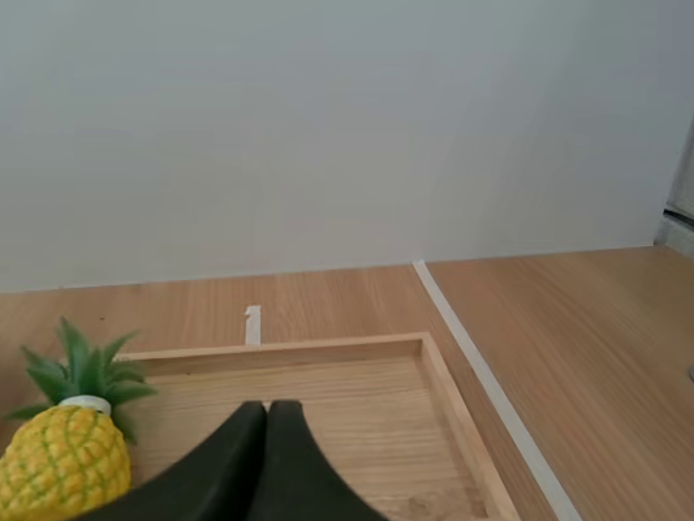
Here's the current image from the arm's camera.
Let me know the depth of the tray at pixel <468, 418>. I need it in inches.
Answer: 11.2 in
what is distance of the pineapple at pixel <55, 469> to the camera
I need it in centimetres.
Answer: 20.2 cm
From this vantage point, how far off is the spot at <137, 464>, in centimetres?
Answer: 27.1 cm
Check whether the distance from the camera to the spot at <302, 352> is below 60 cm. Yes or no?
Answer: yes
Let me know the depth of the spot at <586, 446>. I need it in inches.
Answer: 11.7 in
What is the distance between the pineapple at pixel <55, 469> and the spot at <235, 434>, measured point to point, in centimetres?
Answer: 16.1 cm
